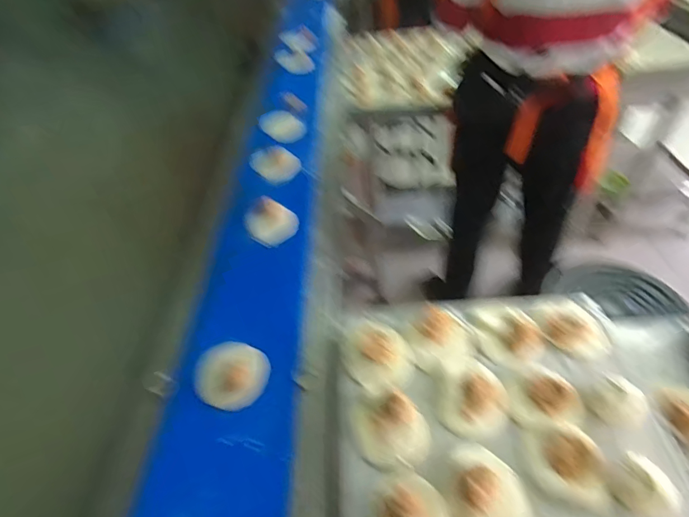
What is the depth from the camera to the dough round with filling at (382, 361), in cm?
60.7
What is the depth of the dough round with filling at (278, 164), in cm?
102.9
